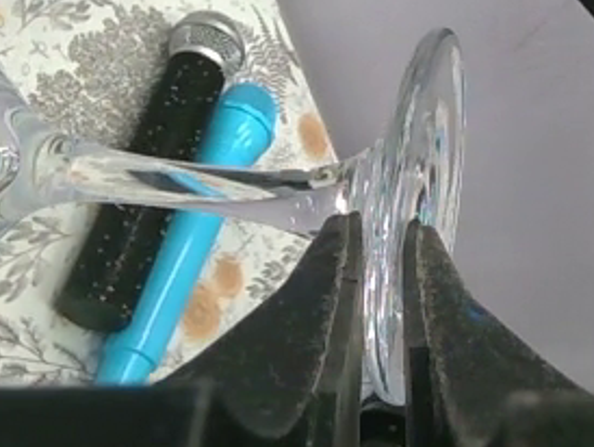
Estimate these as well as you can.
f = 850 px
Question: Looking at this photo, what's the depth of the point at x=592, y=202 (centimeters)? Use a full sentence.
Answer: The point at x=592, y=202 lies at roughly 72.0cm from the camera.

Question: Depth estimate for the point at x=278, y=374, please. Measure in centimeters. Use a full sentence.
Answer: The point at x=278, y=374 is at a depth of 8.4cm.

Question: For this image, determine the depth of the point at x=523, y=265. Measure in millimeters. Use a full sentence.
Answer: From the viewpoint of this photo, the point at x=523, y=265 is 782mm away.

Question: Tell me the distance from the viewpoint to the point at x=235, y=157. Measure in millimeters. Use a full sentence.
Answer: Seen from the camera, the point at x=235, y=157 lies at a depth of 562mm.

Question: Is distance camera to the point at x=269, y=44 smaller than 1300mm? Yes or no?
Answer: Yes.

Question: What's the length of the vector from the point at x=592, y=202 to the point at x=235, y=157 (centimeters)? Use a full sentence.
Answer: Measured in 3D, the distance from the point at x=592, y=202 to the point at x=235, y=157 is 33.7cm.

